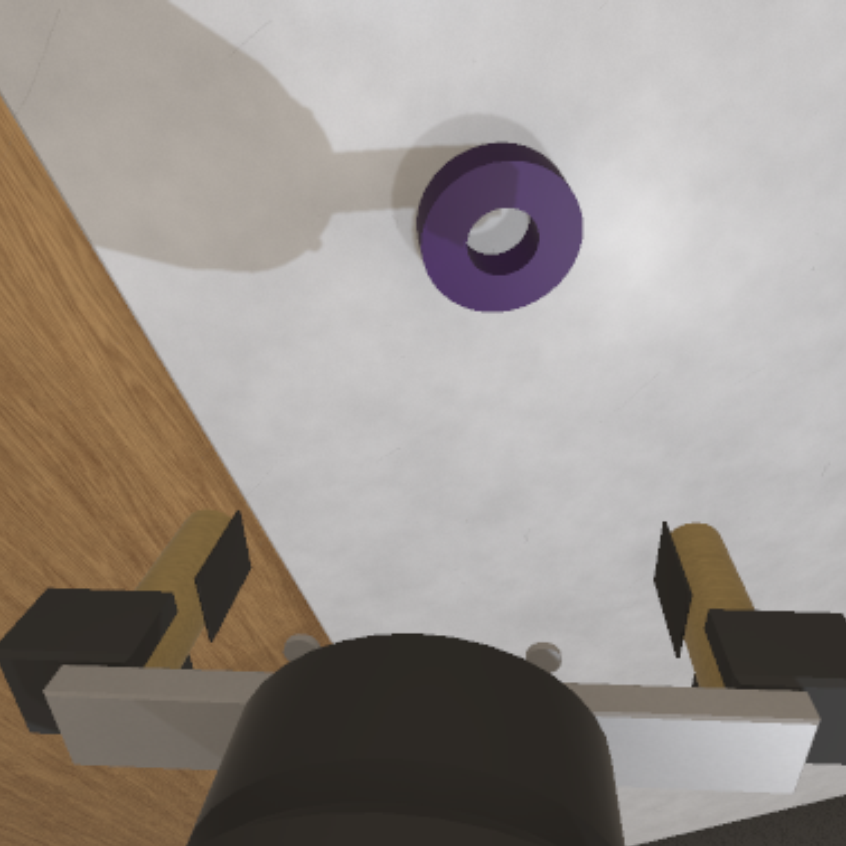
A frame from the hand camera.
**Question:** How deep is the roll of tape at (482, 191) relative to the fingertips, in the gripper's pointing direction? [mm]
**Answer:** 168 millimetres

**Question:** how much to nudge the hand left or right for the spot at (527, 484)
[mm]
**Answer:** right by 29 millimetres

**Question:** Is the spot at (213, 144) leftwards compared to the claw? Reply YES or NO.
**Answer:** YES

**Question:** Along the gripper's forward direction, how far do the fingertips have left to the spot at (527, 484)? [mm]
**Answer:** 253 millimetres

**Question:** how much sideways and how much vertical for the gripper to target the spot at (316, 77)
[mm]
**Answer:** left by 60 millimetres, up by 91 millimetres

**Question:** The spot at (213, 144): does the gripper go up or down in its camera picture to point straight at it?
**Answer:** up

